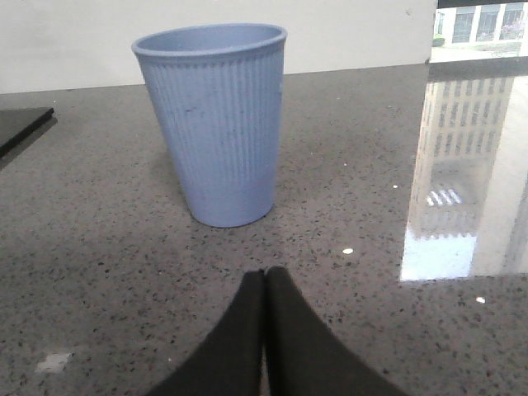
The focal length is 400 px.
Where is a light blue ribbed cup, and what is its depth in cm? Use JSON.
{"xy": [215, 124], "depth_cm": 20.2}
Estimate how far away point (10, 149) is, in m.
0.381
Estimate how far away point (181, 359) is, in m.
0.169
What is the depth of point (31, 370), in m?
0.169
